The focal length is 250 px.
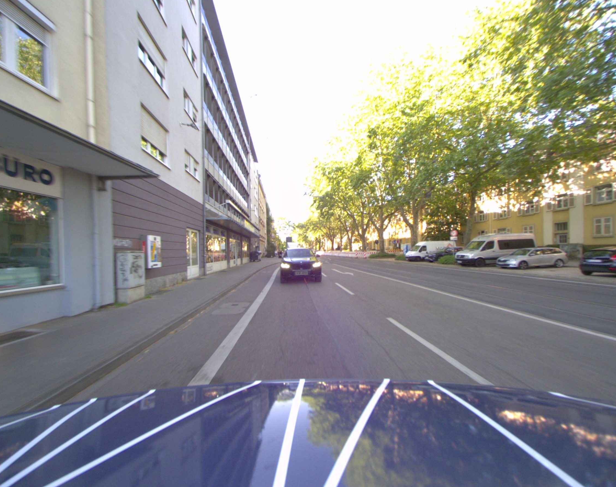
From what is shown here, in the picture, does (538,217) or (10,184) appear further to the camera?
(538,217)

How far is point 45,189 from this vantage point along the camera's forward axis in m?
4.83

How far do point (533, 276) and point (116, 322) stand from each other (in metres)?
18.1

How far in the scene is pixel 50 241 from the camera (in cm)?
506

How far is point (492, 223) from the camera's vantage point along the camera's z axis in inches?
1379

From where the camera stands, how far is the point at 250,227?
23.3 m

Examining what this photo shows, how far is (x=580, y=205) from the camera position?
24.9m

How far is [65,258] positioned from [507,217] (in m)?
41.3

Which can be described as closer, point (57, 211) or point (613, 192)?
point (57, 211)

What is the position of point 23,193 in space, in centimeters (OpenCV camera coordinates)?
(-518, -90, 445)

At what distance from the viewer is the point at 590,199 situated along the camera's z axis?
78.8ft

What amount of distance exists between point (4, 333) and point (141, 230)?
406 centimetres

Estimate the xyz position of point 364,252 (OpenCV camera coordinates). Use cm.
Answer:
(1038, 175, 4694)

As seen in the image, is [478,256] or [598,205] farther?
[598,205]

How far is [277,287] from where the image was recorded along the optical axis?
11150 millimetres

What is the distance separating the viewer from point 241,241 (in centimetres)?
2610

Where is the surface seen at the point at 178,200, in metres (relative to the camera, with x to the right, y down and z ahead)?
(-5.48, -1.78, 10.44)

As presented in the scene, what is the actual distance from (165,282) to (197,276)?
381 cm

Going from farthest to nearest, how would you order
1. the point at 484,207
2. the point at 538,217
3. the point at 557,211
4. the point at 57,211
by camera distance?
1. the point at 484,207
2. the point at 538,217
3. the point at 557,211
4. the point at 57,211

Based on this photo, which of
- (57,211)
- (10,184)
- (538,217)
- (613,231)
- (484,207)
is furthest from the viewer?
(484,207)

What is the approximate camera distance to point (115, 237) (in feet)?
21.2

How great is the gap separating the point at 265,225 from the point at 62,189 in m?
51.8

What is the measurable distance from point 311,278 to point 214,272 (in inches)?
310
